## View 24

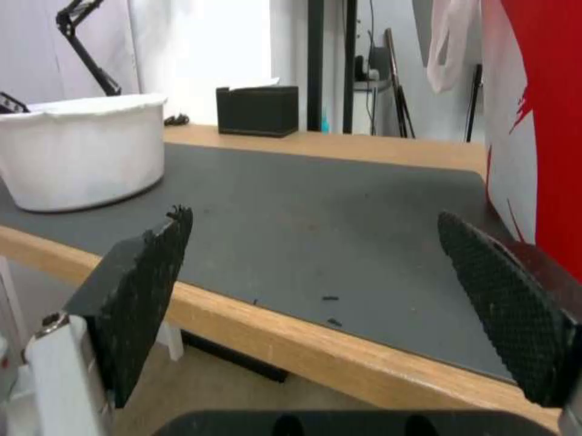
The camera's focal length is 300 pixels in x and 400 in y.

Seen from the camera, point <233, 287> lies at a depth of 27 centimeters.
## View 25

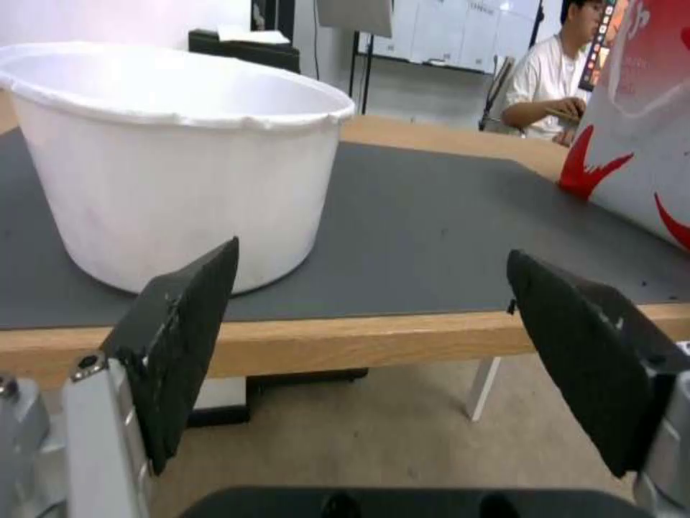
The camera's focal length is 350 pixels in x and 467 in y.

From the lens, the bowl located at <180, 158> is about 19 centimeters away.
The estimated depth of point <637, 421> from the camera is 8 centimeters.
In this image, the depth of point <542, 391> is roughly 145 centimeters.
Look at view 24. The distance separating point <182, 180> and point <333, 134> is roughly 45 centimeters.
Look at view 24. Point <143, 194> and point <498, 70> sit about 47 centimeters from each other.
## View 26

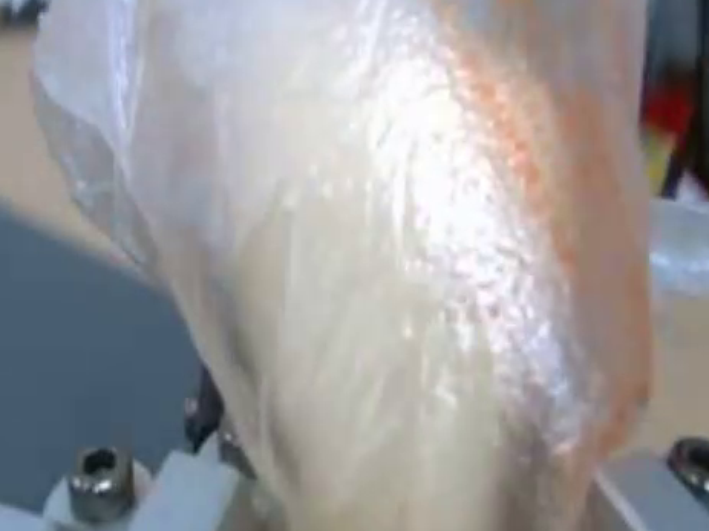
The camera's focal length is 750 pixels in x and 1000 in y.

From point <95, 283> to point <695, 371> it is 33 centimeters.
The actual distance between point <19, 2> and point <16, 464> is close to 52 centimeters.
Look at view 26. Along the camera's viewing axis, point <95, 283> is 40 centimeters out.
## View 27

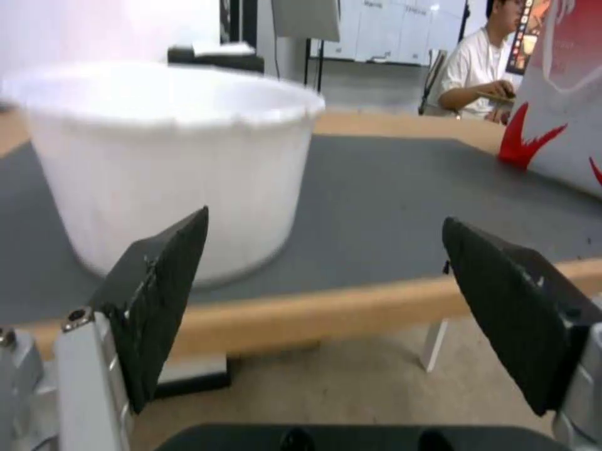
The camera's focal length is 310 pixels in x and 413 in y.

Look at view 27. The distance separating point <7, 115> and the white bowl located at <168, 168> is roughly 54 centimeters.
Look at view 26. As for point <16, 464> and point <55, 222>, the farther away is point <55, 222>.
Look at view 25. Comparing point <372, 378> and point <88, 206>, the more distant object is point <372, 378>.
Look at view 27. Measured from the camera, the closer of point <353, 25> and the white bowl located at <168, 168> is the white bowl located at <168, 168>.
